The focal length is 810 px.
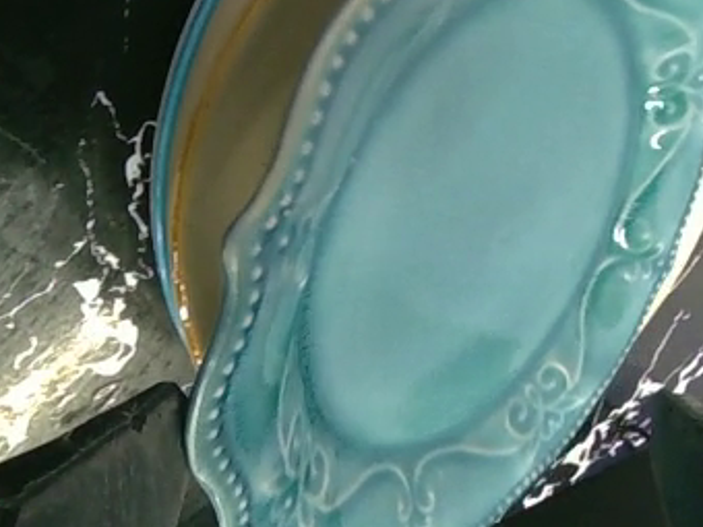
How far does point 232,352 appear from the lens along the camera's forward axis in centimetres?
14.5

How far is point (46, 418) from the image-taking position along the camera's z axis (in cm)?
21.8

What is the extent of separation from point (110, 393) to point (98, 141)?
0.073 meters

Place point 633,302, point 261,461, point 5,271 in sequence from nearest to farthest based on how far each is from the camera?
point 261,461 < point 5,271 < point 633,302

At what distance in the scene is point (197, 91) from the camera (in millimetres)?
166

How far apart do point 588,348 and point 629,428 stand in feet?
0.568

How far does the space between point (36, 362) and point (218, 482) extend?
0.078m

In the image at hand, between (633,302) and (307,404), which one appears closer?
(307,404)

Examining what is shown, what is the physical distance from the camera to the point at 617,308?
26.3 cm

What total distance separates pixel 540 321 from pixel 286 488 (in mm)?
105

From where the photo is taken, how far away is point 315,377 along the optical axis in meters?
0.197

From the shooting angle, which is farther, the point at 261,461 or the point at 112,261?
the point at 112,261

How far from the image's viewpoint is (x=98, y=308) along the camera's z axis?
0.691ft

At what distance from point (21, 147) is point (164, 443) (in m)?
0.086

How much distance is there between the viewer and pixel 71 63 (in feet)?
0.588

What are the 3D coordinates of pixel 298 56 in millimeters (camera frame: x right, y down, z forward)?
(-10, -40, 159)

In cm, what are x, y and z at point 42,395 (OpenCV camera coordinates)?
(-7.9, 3.4, 21.4)

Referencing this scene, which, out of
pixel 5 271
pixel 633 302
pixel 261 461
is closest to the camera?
pixel 261 461

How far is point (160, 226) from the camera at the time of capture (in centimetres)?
18.2

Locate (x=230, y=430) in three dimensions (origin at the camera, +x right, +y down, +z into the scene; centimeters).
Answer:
(-2.2, 3.1, 15.3)

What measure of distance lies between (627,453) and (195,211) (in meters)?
0.333

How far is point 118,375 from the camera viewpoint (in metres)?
0.223
